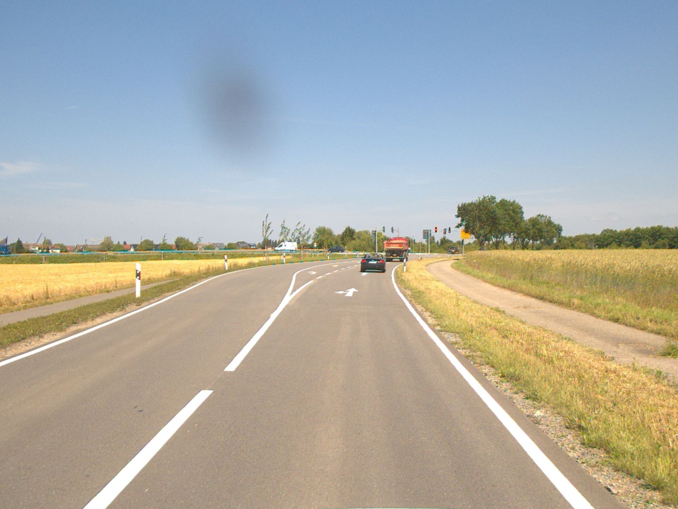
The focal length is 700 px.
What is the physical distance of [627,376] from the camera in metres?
8.56

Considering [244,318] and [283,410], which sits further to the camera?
[244,318]

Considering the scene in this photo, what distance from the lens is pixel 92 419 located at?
6.25 m

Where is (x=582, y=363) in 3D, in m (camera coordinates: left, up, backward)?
(-3.04, -1.30, -8.62)

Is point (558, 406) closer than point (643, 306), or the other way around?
point (558, 406)

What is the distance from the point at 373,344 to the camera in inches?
453

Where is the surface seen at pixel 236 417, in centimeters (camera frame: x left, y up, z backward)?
(93, -141, -639)

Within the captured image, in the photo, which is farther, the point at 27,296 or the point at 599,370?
the point at 27,296

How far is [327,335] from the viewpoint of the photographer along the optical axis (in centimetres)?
1241

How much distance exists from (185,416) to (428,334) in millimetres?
6890

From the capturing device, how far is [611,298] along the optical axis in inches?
767

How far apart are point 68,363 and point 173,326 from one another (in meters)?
4.51

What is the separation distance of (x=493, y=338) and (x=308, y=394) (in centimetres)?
539

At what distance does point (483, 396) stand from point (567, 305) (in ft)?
49.9

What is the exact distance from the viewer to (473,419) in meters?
6.35

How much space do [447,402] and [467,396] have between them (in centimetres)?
35

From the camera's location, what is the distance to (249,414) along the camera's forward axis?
648 centimetres

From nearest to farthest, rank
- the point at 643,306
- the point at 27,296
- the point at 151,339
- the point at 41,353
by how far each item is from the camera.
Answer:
the point at 41,353
the point at 151,339
the point at 643,306
the point at 27,296

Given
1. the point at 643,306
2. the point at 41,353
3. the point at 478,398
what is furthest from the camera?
the point at 643,306

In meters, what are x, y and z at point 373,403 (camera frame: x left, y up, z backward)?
(-0.34, -1.42, -6.98)

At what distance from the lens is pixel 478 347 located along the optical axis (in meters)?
11.1

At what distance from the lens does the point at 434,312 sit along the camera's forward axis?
695 inches

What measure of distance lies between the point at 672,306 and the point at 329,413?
46.8 ft
